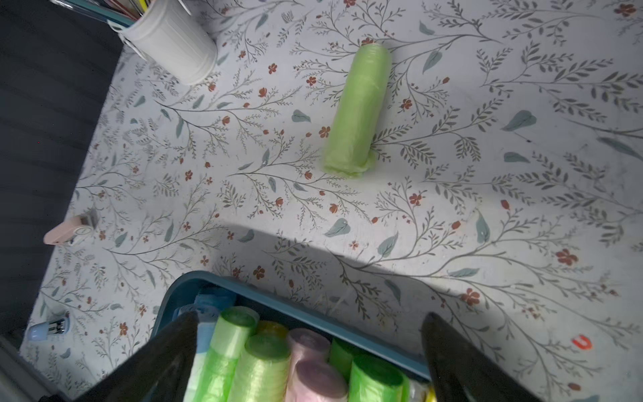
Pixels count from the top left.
**Question:** What is the current distance between the fingertips and the roll (millimeters)? Number only.
**Answer:** 219

